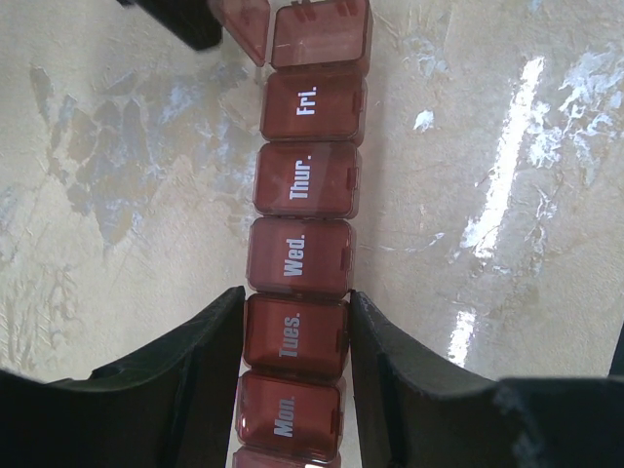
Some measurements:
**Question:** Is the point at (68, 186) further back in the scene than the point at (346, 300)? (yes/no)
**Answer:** Yes

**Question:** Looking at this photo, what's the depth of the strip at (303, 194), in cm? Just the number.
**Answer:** 13.8

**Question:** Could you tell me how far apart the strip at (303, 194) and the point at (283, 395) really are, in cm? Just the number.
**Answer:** 7.3

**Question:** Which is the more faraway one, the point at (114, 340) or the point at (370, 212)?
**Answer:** point at (114, 340)

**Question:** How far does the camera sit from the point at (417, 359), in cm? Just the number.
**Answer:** 8.2

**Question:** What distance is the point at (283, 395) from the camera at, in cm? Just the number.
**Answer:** 13.7

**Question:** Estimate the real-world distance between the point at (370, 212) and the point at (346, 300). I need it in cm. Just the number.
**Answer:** 6.5

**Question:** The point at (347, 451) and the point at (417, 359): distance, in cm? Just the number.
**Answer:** 14.5

